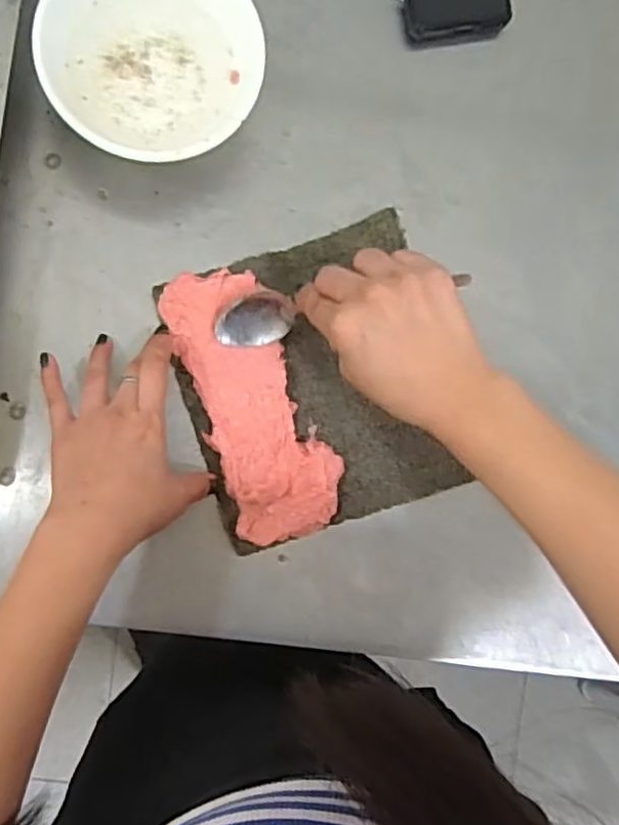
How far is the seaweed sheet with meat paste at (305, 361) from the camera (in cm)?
47.3
